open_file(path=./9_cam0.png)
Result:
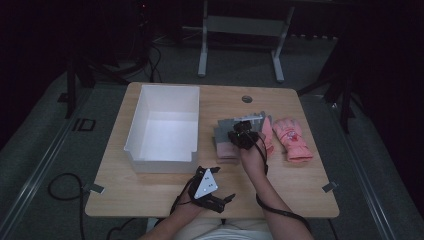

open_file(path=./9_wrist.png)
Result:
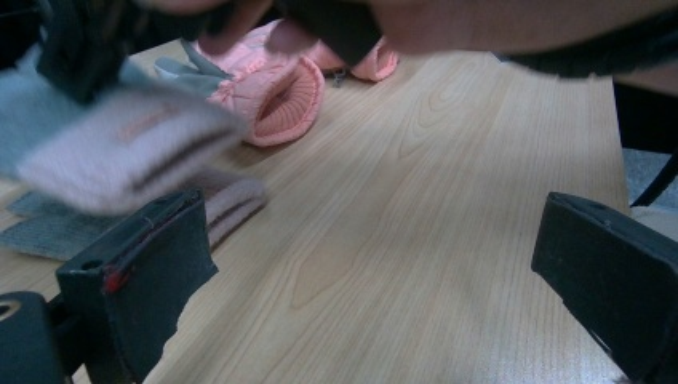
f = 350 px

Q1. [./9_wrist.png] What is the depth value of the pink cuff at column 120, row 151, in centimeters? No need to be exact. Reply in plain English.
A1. The pink cuff at column 120, row 151 lies at roughly 15 centimetres from the camera.

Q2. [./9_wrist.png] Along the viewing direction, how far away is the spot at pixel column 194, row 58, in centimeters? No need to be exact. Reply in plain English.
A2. The camera depth at the spot at pixel column 194, row 58 is 31 centimetres.

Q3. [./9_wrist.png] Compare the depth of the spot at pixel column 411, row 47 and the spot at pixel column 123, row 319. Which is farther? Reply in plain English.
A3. Of the spot at pixel column 411, row 47 and the spot at pixel column 123, row 319, the one with the larger depth is the spot at pixel column 411, row 47.

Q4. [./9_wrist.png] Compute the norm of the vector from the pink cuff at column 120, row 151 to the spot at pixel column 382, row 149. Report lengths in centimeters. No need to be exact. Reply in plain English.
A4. A string stretched from the pink cuff at column 120, row 151 to the spot at pixel column 382, row 149 would measure 16 centimetres.

